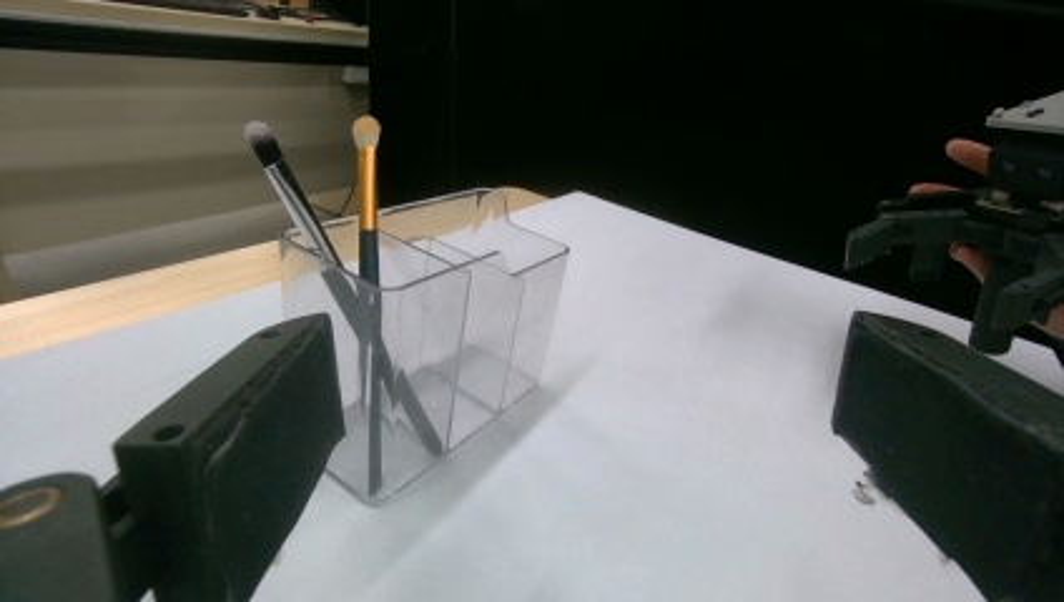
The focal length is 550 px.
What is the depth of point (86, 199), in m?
1.180
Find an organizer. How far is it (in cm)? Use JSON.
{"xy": [440, 332], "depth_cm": 20.6}
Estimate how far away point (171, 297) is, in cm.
36.4
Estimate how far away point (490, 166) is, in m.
1.507
